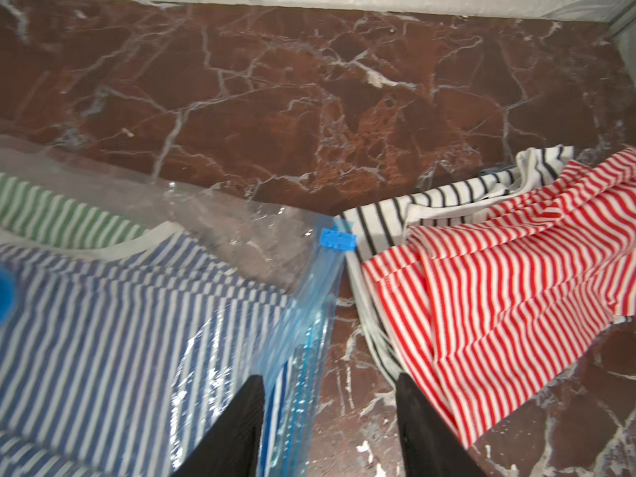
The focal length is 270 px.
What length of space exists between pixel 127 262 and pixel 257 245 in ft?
0.363

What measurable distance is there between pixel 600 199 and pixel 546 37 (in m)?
0.306

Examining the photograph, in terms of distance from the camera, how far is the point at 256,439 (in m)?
0.087

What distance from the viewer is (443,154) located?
1.035ft

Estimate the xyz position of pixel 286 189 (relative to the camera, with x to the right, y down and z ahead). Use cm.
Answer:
(-3.2, -4.8, 27.8)

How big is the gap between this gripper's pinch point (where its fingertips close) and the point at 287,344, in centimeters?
15.2

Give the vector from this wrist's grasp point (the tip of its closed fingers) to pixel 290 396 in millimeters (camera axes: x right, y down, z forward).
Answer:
(-27, 78, 137)

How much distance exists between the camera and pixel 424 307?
0.219 meters

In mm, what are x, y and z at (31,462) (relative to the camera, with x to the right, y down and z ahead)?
(-200, 147, 196)

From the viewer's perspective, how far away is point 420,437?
0.069 metres

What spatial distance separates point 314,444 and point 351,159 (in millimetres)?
260

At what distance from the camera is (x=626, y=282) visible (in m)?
0.259

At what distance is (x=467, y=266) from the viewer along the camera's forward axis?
0.218 m

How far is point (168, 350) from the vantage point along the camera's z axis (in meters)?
0.228

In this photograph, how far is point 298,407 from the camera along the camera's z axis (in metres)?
0.233

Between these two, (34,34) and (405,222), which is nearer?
(405,222)

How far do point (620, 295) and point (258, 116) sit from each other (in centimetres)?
42.0

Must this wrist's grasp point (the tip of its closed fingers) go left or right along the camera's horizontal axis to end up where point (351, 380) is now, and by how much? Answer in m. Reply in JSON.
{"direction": "right", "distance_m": 0.028}

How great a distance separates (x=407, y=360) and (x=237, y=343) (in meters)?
0.145

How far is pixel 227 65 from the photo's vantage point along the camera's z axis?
0.301 metres

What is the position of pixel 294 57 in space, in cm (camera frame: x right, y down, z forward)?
(-2.7, -20.2, 31.7)

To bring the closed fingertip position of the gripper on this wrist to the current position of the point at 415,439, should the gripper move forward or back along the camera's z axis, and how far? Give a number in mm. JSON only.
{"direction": "back", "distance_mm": 22}

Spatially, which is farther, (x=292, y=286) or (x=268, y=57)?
(x=268, y=57)

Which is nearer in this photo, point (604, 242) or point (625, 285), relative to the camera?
point (604, 242)

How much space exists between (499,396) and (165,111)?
39.6 cm
